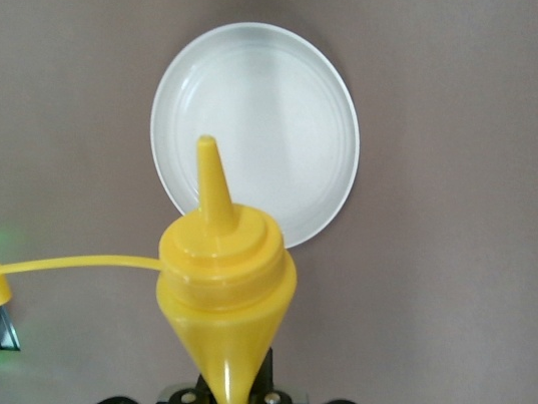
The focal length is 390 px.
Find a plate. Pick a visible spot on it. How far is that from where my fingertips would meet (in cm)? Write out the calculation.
Where the fingertips would meet: pixel (242, 370), depth ≈ 16.4 cm
Plate: pixel (248, 84), depth ≈ 33.9 cm
Forward = object depth − fingertip depth = 33.9 − 16.4 = 17.5 cm
Right of the fingertips ≈ -0.6 cm
Down from the fingertips ≈ -18.6 cm
Distance = √(forward² + right² + down²) = √(17.5² + (-0.6)² + (-18.6)²) = 25.5 cm
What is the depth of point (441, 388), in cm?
39.6
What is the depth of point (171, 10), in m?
0.343
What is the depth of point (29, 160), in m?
0.464
